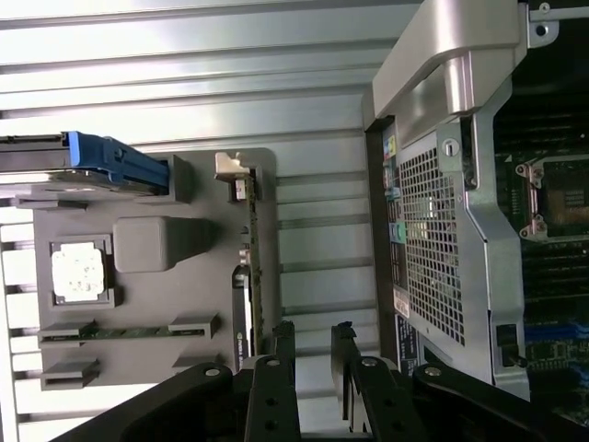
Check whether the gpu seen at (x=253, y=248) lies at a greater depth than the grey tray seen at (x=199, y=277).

No.

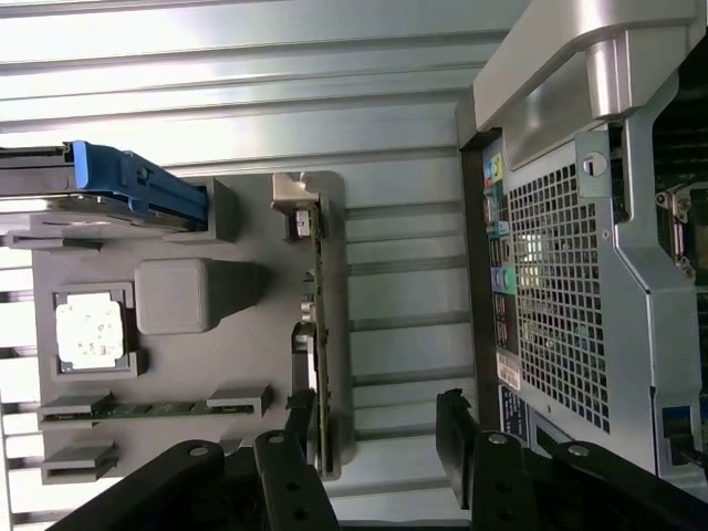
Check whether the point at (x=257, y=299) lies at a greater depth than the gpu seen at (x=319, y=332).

Yes.

